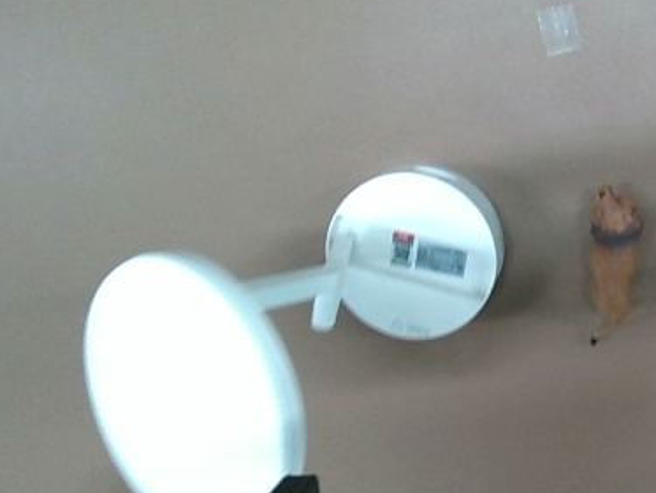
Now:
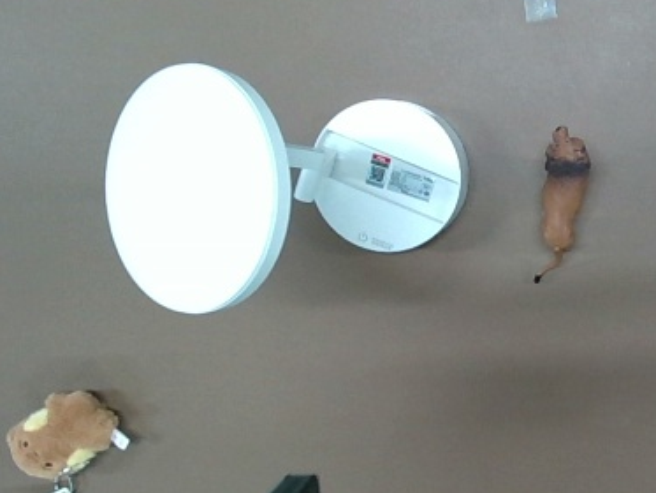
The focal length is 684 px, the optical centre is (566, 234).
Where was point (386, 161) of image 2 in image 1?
[409, 237]
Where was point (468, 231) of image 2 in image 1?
[511, 295]
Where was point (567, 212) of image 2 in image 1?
[621, 278]
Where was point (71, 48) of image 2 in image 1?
[49, 149]
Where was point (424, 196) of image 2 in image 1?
[458, 271]
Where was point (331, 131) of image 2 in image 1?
[343, 216]
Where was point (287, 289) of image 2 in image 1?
[325, 376]
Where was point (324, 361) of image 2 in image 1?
[376, 445]
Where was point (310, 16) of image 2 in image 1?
[300, 81]
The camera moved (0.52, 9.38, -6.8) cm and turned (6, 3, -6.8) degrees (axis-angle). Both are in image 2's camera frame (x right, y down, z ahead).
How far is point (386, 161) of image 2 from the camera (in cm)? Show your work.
Match in image 1: (409, 237)
Lens distortion: small
Without the rotation = (409, 237) rotated by (-6, -3, 6.8) degrees = (367, 288)
Disparity in y = 288 - 161 = 127 px
Pixels from centre = 288 - 234 = 54 px
Depth = (focal length * move down - pixels from centre * move ahead) / disparity = (684 * 9.38 - 54 * (-6.8)) / 127 = (6415.92 - (-367.2)) / 127 = 6783.12 / 127 = 53.4 cm
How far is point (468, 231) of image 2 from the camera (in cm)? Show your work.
Match in image 1: (511, 295)
Lens distortion: small
Without the rotation = (511, 295) rotated by (-6, -3, 6.8) degrees = (462, 359)
Disparity in y = 359 - 231 = 128 px
Pixels from centre = 359 - 234 = 125 px
Depth = (focal length * move down - pixels from centre * move ahead) / disparity = (684 * 9.38 - 125 * (-6.8)) / 128 = (6415.92 - (-850)) / 128 = 7265.92 / 128 = 56.8 cm
